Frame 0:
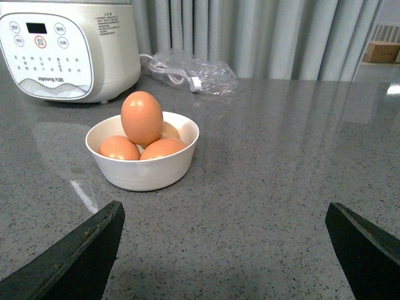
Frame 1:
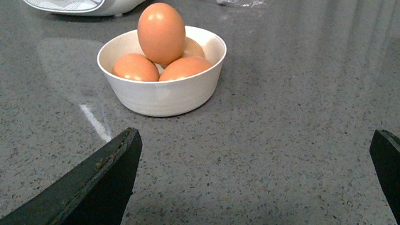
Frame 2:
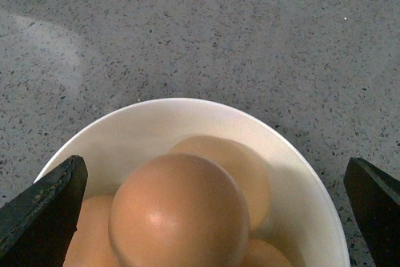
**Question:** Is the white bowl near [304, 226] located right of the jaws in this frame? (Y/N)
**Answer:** Y

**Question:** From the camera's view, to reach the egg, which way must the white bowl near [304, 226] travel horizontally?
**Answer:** left

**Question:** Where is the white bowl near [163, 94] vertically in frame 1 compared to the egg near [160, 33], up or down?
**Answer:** down

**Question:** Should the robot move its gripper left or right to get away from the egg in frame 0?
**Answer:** right

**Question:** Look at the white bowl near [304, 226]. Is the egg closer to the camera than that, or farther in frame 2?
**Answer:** closer

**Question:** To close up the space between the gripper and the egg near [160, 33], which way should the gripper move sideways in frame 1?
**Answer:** left

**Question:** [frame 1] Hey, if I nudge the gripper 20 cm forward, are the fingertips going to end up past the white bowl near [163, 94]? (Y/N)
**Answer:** Y

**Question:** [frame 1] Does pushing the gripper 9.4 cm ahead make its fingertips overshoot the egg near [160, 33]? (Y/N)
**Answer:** N

